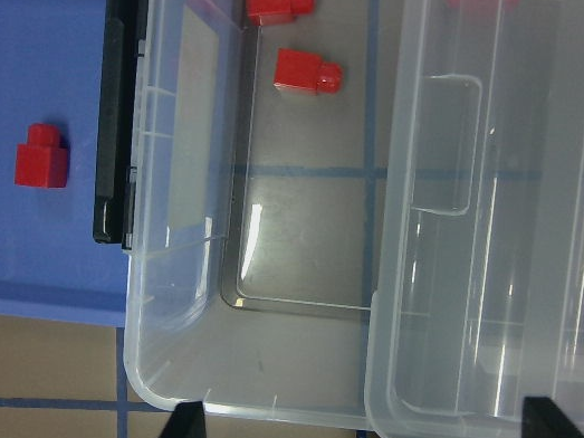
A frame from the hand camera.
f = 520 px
In the depth comparison of the point at column 125, row 31 and the point at column 300, row 241, the closer one is the point at column 125, row 31.
In the comparison between the point at column 214, row 121 and the point at column 9, row 320, the closer to the camera is the point at column 214, row 121.
Relative to the camera, the point at column 77, row 413 sits at a depth of 20.5 in.
Taking depth into account, the point at column 214, row 121 and the point at column 9, row 378 are 13.2 in apart.
The distance from the camera to the point at column 112, row 339 is 20.1 in.
The depth of the point at column 9, row 378 is 20.6 in.
